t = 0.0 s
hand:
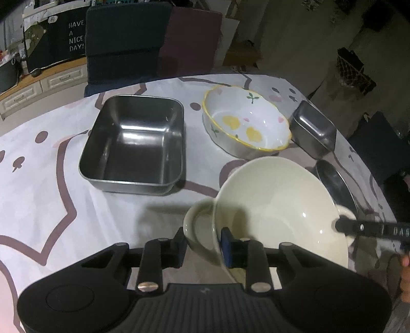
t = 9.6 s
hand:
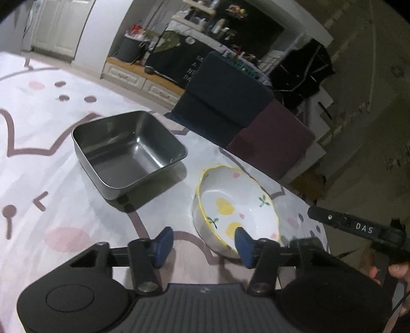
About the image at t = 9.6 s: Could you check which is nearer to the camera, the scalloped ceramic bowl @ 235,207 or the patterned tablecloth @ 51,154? The patterned tablecloth is nearer.
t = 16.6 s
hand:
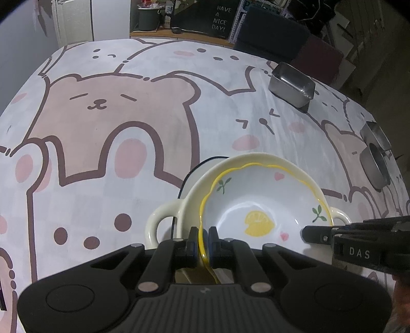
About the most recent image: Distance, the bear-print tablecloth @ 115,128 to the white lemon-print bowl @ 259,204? I'd say 0.229m.
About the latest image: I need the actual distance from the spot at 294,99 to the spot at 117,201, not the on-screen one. Somewhere around 0.395m.
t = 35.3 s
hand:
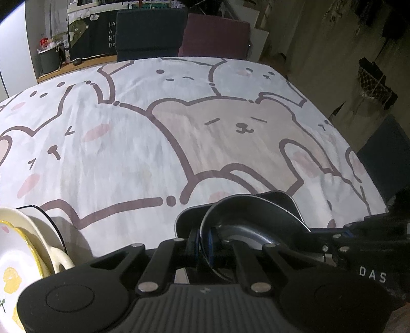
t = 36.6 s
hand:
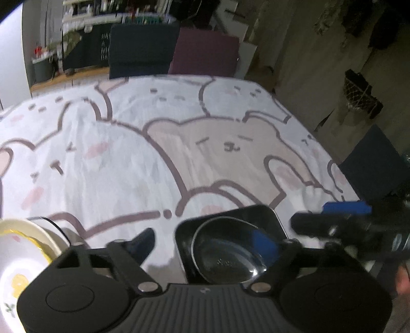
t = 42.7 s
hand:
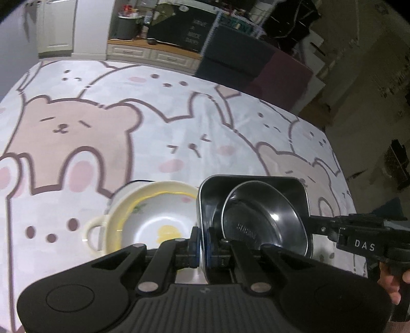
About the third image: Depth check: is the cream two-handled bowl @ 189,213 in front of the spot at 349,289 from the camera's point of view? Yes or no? No.
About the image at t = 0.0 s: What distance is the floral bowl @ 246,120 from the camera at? Roughly 0.335m.
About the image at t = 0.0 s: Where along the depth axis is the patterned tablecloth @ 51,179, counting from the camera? Its depth is about 0.186m.
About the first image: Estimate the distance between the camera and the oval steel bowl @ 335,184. 0.264m, roughly.
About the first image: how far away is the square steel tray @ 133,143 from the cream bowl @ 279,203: Approximately 0.203m.
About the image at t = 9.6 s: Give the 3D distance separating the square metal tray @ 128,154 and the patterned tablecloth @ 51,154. My estimate is 0.118m.
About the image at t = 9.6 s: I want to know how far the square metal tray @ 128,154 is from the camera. Roughly 0.268m.
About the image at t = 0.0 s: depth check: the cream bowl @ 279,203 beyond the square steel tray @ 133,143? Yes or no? No.
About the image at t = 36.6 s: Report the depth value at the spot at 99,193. Around 0.253m.
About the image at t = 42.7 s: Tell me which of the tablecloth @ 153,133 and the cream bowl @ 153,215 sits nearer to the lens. The cream bowl is nearer the lens.
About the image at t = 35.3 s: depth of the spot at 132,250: Depth: 0.089m.
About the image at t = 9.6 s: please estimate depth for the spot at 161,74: 1.677m from the camera.
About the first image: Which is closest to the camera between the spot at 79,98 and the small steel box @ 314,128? The small steel box @ 314,128 is nearer.
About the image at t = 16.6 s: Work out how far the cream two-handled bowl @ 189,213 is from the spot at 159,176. Around 0.095m, point to point.
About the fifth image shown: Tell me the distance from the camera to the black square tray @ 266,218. Roughly 0.234m from the viewpoint.
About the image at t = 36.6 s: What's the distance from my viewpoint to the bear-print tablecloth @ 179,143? Around 0.351m.
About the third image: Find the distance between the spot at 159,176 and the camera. The depth is 0.240m.
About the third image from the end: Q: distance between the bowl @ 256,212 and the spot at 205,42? Close to 1.926m.
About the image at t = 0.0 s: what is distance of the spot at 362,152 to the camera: Close to 0.925m.
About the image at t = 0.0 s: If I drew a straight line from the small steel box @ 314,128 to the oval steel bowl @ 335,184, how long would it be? My estimate is 0.173m.
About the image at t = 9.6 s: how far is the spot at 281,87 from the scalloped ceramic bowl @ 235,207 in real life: I'd say 1.674m.
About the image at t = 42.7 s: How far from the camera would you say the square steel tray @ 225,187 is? Around 0.182m.
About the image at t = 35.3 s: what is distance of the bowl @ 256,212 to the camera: I'd estimate 0.185m.
